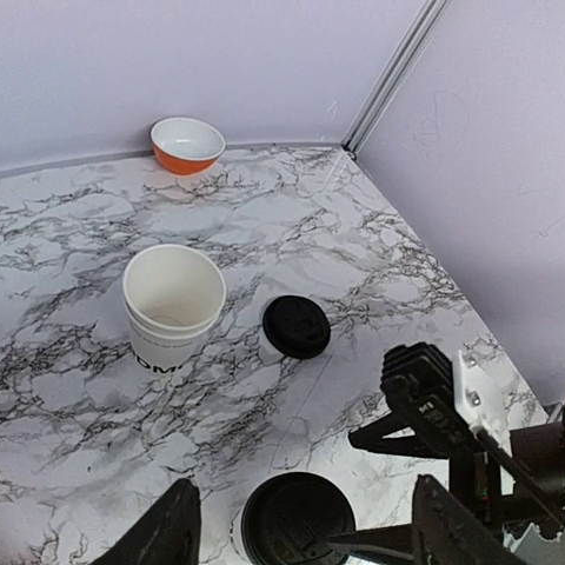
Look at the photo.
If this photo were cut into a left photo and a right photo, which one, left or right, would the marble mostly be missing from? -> Right
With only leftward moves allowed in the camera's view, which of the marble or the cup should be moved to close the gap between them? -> The cup
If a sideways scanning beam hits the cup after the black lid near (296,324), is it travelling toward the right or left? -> Left
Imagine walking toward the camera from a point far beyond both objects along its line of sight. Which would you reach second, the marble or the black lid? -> The marble
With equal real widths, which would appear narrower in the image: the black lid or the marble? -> The black lid
